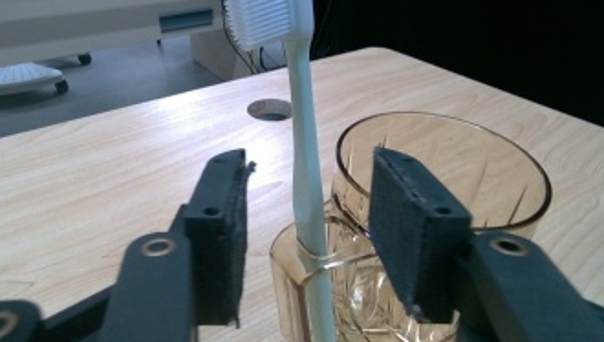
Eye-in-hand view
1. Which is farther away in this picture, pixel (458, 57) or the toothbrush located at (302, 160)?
Pixel (458, 57)
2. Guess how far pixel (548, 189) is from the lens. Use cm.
14.1cm
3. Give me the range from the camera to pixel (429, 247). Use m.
0.078m
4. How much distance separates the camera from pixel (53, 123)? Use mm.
1482mm
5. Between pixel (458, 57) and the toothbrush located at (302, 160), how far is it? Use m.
1.333m
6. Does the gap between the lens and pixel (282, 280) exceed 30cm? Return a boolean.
False
